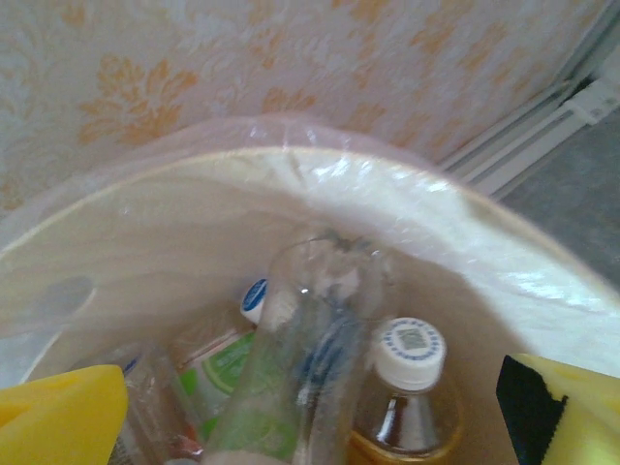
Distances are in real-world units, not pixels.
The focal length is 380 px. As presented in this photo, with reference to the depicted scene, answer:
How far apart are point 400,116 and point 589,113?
33.1cm

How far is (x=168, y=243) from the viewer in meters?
0.17

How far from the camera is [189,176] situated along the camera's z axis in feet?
0.47

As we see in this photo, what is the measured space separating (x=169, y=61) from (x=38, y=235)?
90 mm

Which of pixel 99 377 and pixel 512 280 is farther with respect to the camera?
pixel 512 280

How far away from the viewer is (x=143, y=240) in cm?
16.3

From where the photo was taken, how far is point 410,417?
179 millimetres

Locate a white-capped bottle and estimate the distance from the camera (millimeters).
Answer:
[408, 379], 170 millimeters

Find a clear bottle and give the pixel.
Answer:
[311,349]

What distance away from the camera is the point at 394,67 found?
0.914ft

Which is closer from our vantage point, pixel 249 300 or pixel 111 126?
pixel 111 126

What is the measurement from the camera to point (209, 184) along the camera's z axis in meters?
0.15

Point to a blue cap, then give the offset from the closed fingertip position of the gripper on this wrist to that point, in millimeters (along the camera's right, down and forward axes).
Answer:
(254, 297), offset (-34, 7, 151)

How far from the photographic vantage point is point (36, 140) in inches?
6.19

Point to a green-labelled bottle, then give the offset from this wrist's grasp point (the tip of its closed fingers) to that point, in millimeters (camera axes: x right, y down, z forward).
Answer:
(228, 373), offset (-47, 49, 134)

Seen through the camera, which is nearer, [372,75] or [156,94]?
[156,94]

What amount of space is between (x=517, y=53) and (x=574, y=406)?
0.44m

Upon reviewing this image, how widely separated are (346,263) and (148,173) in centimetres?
9.9

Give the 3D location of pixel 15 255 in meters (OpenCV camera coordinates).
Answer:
(-0.101, 0.008, 0.132)

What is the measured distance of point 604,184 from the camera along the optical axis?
453mm

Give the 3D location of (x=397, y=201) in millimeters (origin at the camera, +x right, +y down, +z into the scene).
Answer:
(35, -12, 145)
